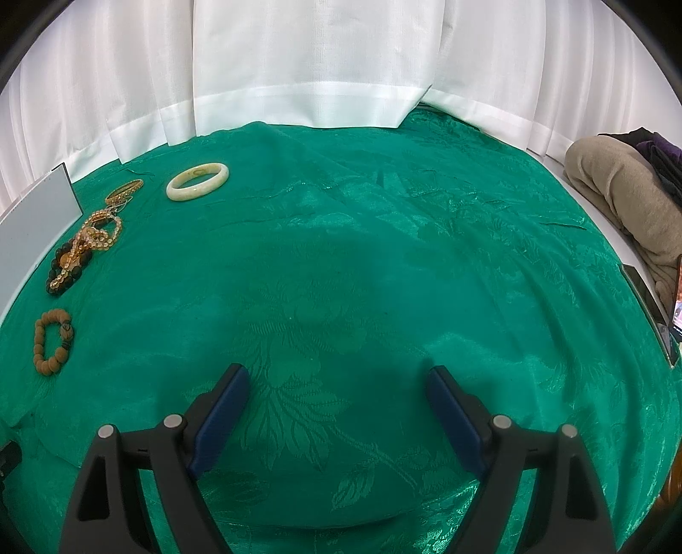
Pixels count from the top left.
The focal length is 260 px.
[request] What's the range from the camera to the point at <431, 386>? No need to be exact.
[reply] 113 millimetres
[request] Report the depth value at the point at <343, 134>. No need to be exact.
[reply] 395 millimetres
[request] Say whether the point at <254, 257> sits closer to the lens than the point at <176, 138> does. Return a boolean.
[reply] True
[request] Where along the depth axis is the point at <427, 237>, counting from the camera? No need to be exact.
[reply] 208 millimetres
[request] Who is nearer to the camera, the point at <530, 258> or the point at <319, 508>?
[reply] The point at <319, 508>
